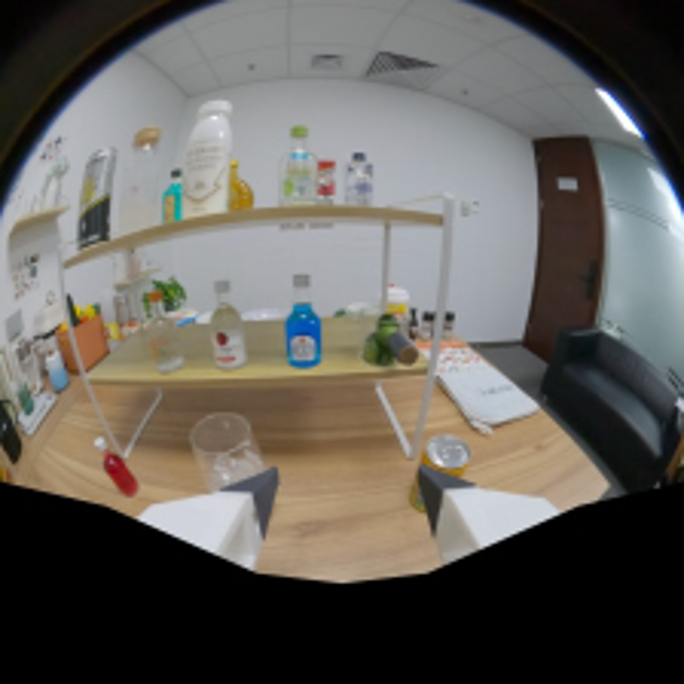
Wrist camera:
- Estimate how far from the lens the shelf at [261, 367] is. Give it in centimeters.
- 29.3 cm
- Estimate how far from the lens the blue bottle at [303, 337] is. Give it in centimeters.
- 27.7 cm
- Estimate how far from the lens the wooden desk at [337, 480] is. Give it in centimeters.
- 32.9 cm
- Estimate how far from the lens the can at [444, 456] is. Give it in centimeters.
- 24.9 cm
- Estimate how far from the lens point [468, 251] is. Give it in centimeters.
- 213.2 cm
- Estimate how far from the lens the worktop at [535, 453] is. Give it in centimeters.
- 33.6 cm
